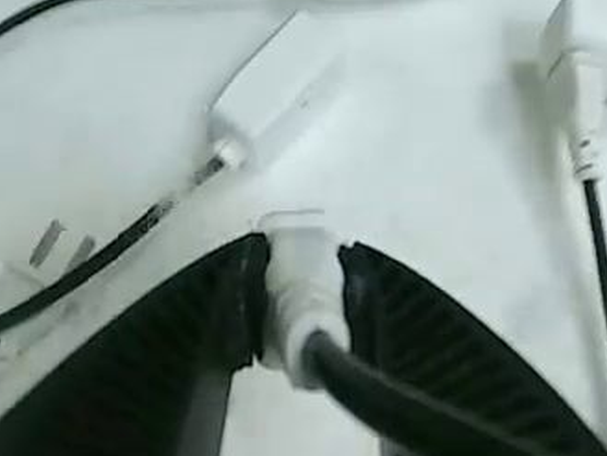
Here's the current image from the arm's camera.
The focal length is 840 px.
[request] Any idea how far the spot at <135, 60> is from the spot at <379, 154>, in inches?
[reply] 3.9 in
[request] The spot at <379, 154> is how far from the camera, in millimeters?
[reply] 272 mm
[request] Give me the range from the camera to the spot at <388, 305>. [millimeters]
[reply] 116 mm
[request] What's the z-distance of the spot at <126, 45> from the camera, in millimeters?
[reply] 309 mm
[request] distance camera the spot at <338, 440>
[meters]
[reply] 0.235 m
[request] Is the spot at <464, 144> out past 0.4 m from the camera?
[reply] No
